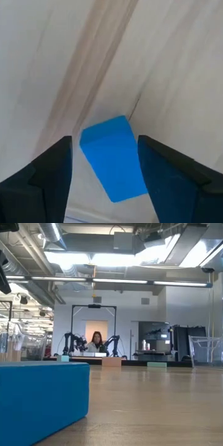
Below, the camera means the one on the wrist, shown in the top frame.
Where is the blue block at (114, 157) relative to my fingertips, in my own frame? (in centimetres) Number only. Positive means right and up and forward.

+0.6, -0.8, +0.0

